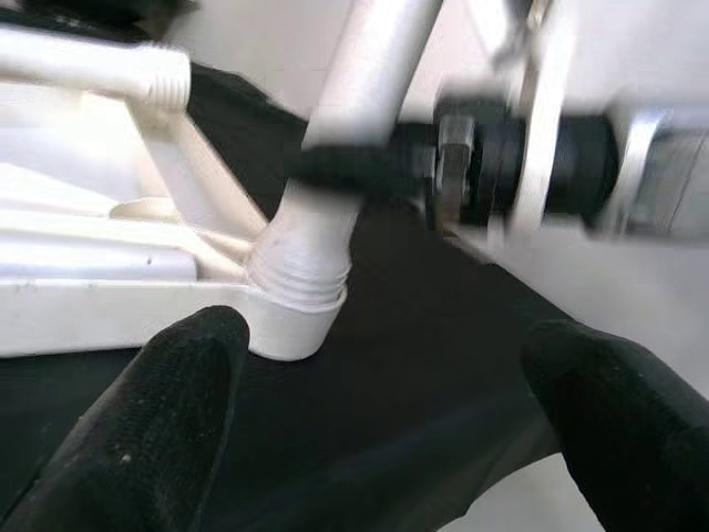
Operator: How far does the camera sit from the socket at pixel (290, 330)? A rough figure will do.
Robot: I'd say 26 centimeters.
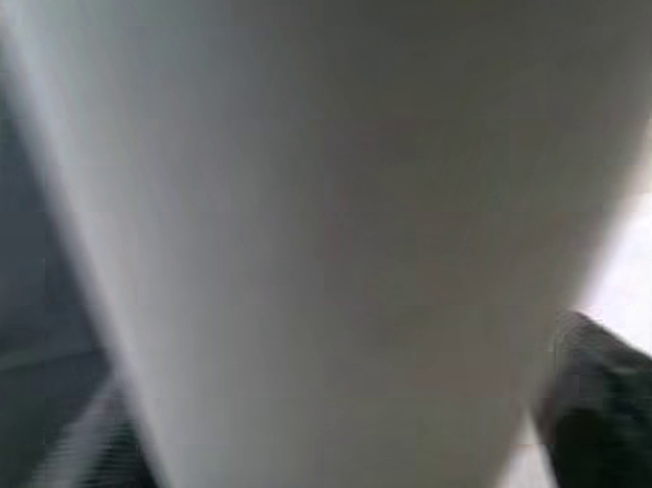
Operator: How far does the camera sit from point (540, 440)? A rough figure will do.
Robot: I'd say 8 centimeters.
